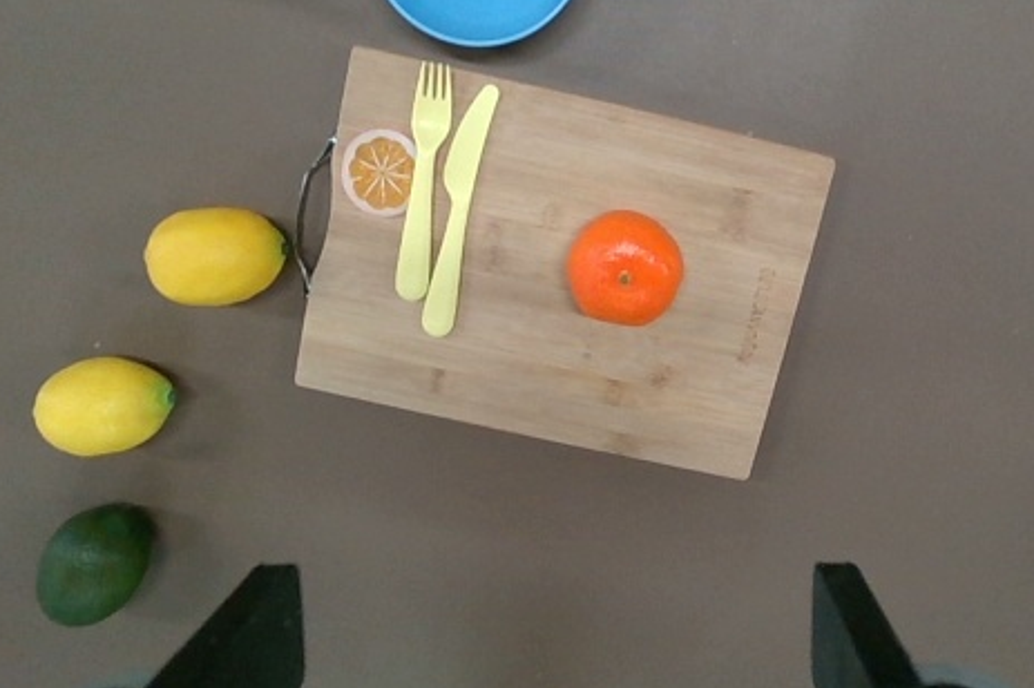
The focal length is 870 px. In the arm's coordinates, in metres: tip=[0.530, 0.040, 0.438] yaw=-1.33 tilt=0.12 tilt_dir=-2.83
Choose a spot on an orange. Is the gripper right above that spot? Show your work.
Orange: at (624, 258)
Where the gripper would land: (592, 226)
Gap right in the picture ≈ 0.019 m
Gap up in the picture ≈ -0.017 m
Picture right, in the arm's axes = (cos(yaw), sin(yaw)) = (cos(-1.33), sin(-1.33)) = (0.238, -0.971)
Picture up, in the arm's axes = (-sin(yaw), cos(yaw)) = (0.971, 0.238)
Move = gap right × picture right + gap up × picture up = 0.019 × (0.238, -0.971) + (-0.017) × (0.971, 0.238) = (-0.012, -0.022) m
Target = tip + move = (0.530, 0.040) + (-0.012, -0.022) = (0.518, 0.018) m
Distance to move = √((-0.012)² + (-0.022)²) = 0.025 m
Lined up (within 0.02 m)? 0.025 ≥ 0.02, so no
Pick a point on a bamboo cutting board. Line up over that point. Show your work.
Bamboo cutting board: at (675, 392)
Where the gripper would land: (592, 226)
Gap right in the picture ≈ 0.054 m
Gap up in the picture ≈ -0.125 m
Picture right, in the arm's axes = (cos(yaw), sin(yaw)) = (cos(-1.33), sin(-1.33)) = (0.238, -0.971)
Picture up, in the arm's axes = (-sin(yaw), cos(yaw)) = (0.971, 0.238)
Move = gap right × picture right + gap up × picture up = 0.054 × (0.238, -0.971) + (-0.125) × (0.971, 0.238) = (-0.109, -0.082) m
Target = tip + move = (0.530, 0.040) + (-0.109, -0.082) = (0.421, -0.042) m
Distance to move = √((-0.109)² + (-0.082)²) = 0.136 m
Lined up to begin with (within 0.02 m)? 0.136 ≥ 0.02, so no
